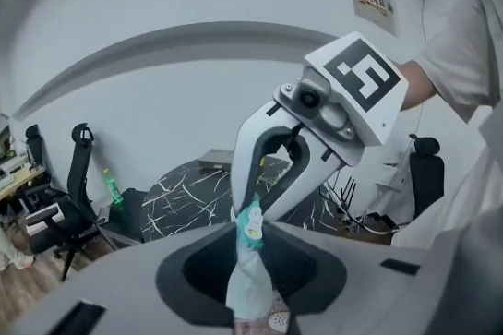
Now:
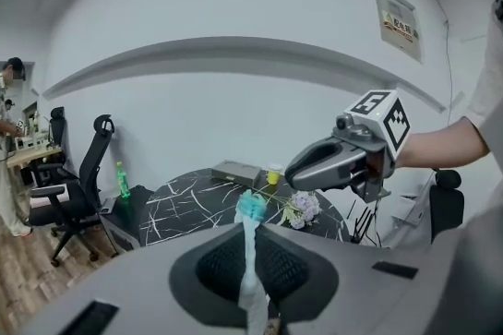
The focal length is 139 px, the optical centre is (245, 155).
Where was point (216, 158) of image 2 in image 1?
[203, 148]
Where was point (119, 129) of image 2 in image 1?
[98, 135]
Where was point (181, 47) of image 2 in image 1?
[150, 40]
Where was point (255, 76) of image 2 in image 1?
[229, 61]
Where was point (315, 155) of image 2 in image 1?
moved
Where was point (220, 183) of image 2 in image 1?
[209, 173]
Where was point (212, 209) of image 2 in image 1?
[206, 199]
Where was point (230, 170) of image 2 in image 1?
[216, 158]
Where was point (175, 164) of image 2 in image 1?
[162, 161]
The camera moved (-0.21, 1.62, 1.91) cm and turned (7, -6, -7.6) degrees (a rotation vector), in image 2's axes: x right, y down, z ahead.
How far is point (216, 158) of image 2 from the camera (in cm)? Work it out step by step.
In image 1: (203, 148)
Lens distortion: small
With the camera's turn undone = (203, 148) rotated by (-7, 6, 7.6) degrees = (219, 161)
Shift in x = 219 - 216 = 3 px, too small to triangulate
Depth ≈ 93.1 cm
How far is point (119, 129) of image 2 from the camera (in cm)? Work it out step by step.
In image 1: (98, 135)
Lens distortion: too large to triangulate
Depth ≈ 98.2 cm
